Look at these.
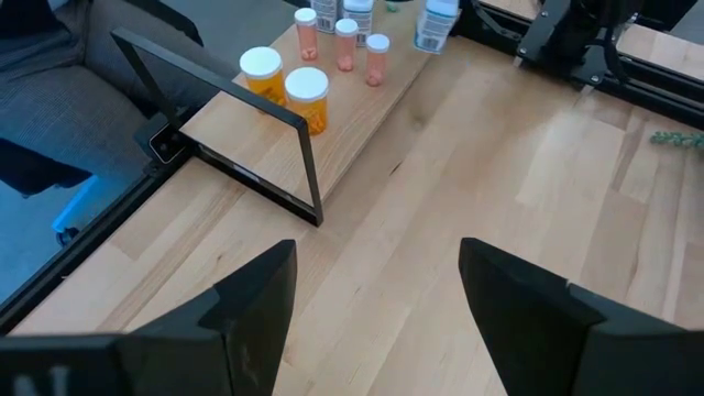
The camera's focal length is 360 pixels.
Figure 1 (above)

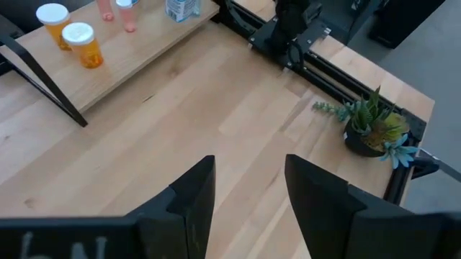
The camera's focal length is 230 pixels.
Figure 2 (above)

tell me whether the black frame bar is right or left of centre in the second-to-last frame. Left
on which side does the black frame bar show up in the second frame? Left
